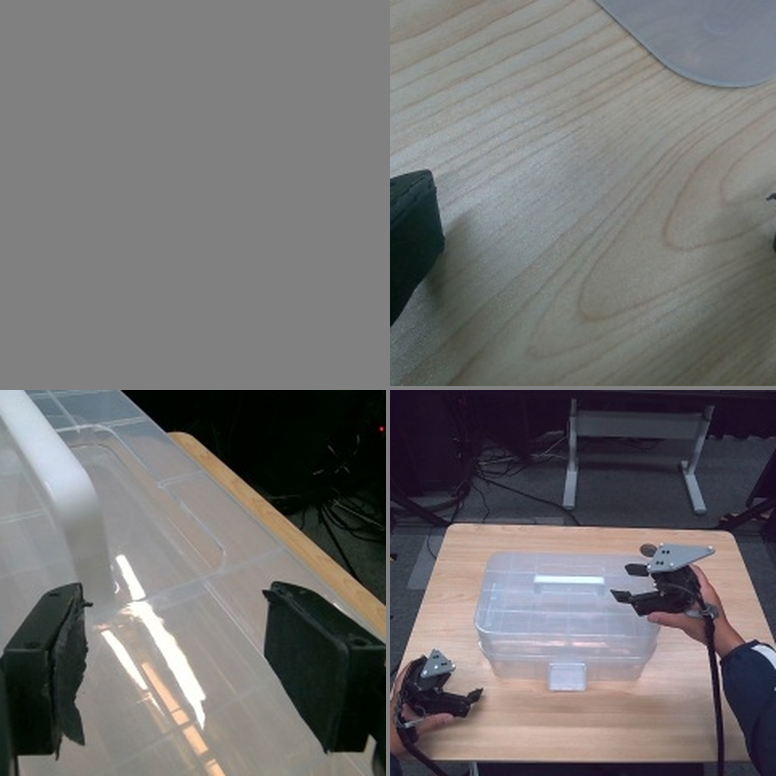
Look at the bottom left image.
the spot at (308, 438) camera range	1.49 m
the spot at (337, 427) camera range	1.43 m
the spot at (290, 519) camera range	1.70 m
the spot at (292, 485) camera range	1.64 m
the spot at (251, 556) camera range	0.44 m
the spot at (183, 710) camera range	0.29 m
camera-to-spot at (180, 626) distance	0.34 m
